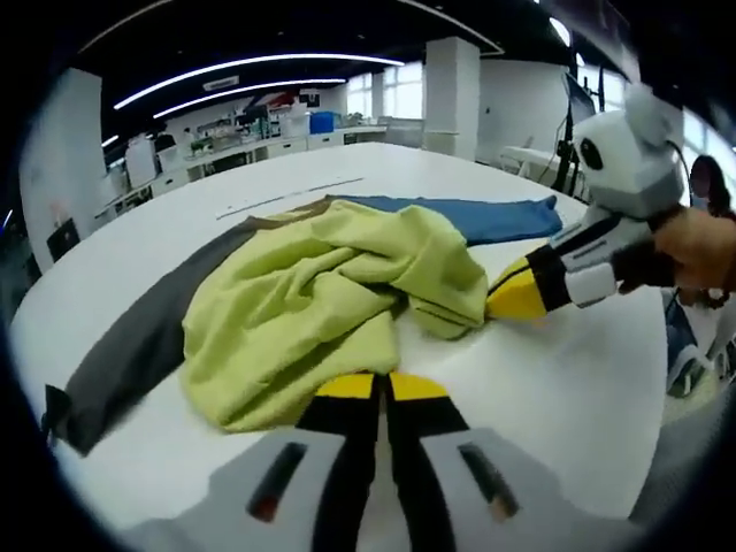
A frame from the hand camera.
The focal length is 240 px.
how far is it the surface at column 231, row 252 to the surface at column 474, row 119
Answer:
about 490.5 centimetres
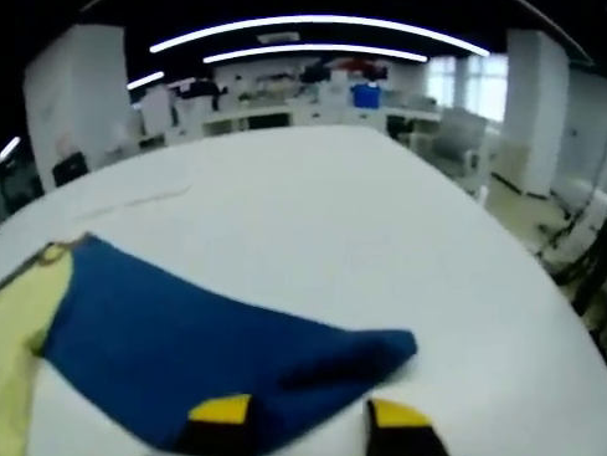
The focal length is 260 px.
how far is it the surface at column 291, row 108 to the surface at column 489, row 255
Answer:
about 223.5 centimetres
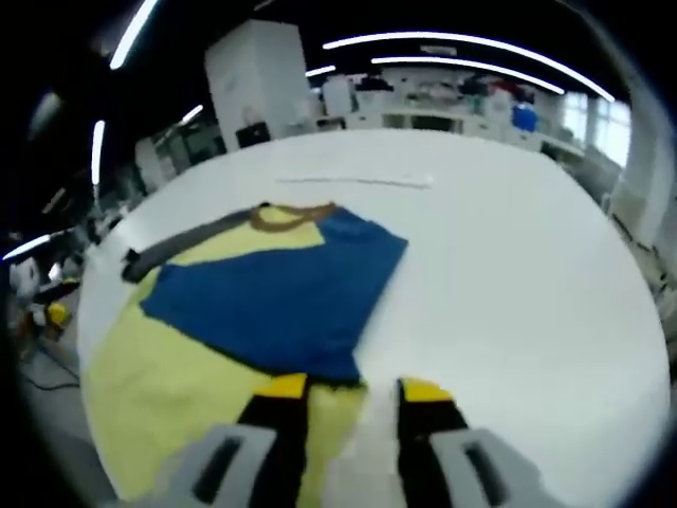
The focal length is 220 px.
how far is it the surface at column 412, row 139 to the surface at column 385, row 165
Answer:
about 31.2 centimetres
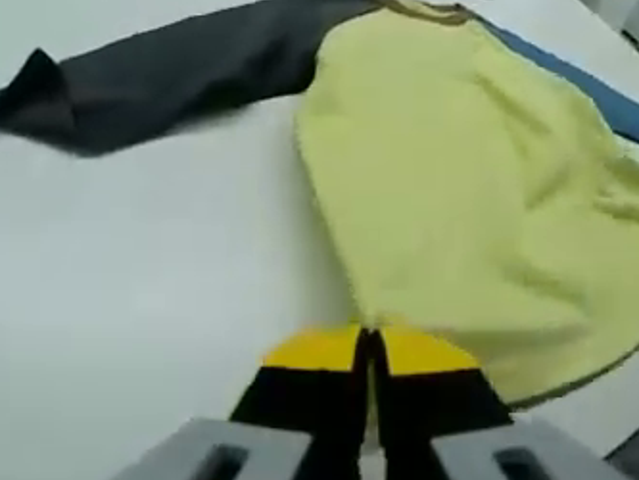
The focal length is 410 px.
how far is it the surface at column 238, row 104 to the surface at column 81, row 202
Answer:
about 12.1 centimetres
